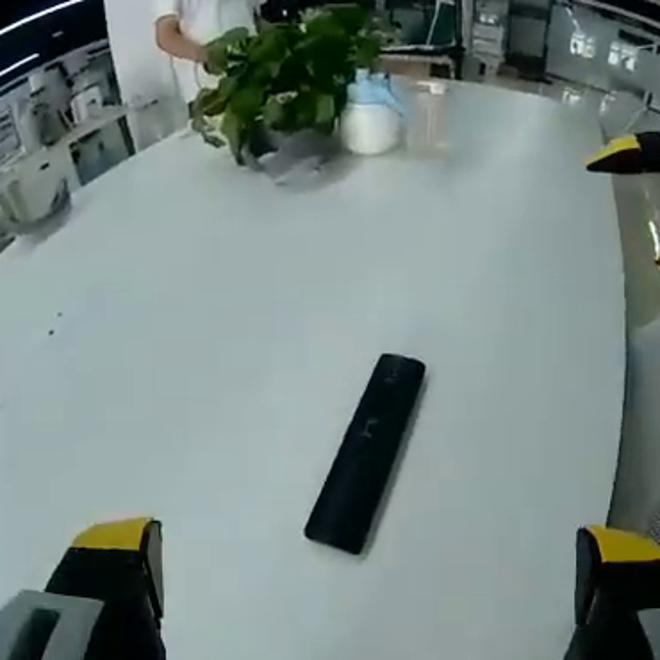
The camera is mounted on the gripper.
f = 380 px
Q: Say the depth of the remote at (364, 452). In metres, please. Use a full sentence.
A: The remote at (364, 452) appears at a camera distance of 0.235 metres.
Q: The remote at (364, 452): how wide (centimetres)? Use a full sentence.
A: The real width of the remote at (364, 452) is roughly 4.0 centimetres.
